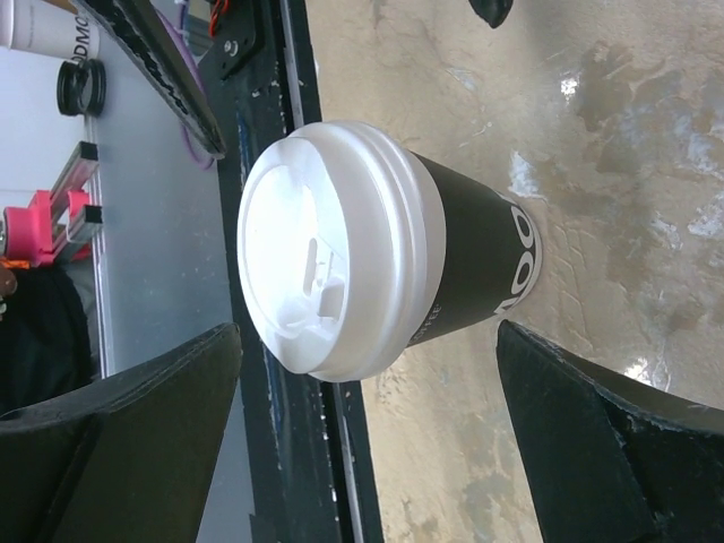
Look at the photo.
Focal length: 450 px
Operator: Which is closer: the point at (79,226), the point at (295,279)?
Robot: the point at (295,279)
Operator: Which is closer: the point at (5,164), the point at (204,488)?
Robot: the point at (204,488)
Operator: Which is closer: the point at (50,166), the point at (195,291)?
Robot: the point at (195,291)
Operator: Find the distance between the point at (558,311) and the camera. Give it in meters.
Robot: 0.208 m
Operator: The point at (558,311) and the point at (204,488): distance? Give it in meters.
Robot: 0.165 m
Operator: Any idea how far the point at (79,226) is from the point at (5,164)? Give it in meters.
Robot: 1.600 m
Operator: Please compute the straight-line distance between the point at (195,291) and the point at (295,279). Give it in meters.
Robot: 0.365 m
